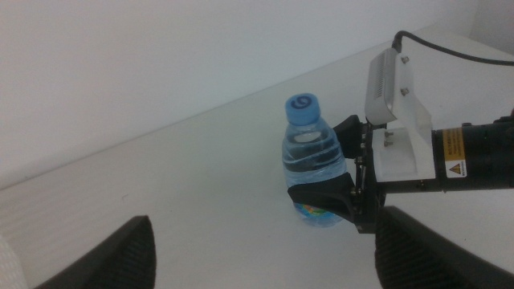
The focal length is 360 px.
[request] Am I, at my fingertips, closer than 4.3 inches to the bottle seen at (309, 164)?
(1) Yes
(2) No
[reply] (2)
